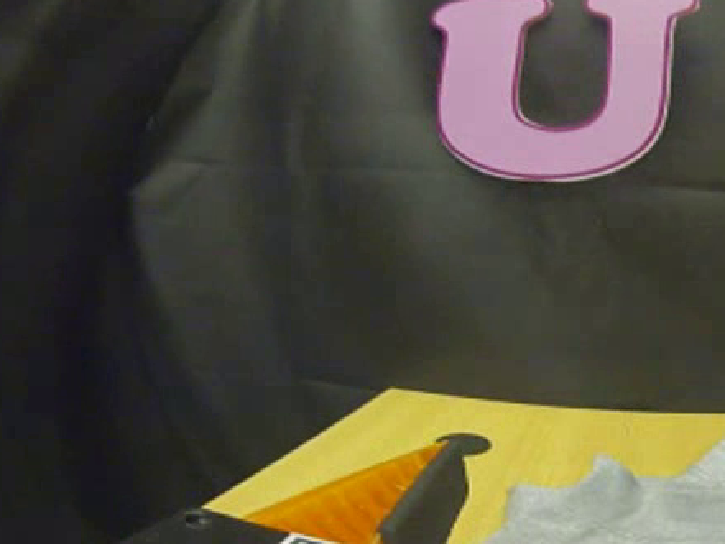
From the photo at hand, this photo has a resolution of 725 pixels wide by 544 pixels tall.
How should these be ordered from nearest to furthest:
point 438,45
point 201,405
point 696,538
point 696,538
point 438,45
point 201,405

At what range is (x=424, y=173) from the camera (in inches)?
22.49

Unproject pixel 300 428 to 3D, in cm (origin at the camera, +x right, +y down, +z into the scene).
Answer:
(-10.0, 23.2, 69.1)

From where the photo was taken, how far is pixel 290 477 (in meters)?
0.448

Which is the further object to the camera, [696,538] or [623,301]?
[623,301]

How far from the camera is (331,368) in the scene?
0.659 m

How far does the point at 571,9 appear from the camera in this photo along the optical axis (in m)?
0.481

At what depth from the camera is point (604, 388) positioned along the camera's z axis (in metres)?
0.517

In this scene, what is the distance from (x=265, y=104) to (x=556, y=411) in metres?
0.558

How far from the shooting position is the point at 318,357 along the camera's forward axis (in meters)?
0.664

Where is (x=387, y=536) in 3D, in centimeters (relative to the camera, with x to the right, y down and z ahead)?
(-0.1, 5.6, 8.9)

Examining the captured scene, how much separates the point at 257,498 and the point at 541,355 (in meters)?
0.345

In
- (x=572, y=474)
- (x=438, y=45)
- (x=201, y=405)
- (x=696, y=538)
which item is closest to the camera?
(x=696, y=538)

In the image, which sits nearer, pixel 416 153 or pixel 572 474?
pixel 572 474

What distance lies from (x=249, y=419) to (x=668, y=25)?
0.762 m

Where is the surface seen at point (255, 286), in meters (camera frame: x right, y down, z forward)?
(-0.142, 0.022, 0.677)

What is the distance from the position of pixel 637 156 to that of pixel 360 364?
0.419m

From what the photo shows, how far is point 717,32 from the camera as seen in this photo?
413 mm

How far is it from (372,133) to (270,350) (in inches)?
13.04

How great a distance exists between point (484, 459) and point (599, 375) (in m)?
0.171

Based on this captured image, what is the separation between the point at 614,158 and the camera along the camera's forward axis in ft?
1.555

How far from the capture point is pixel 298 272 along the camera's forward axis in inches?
25.87

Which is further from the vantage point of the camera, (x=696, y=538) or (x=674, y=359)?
(x=674, y=359)
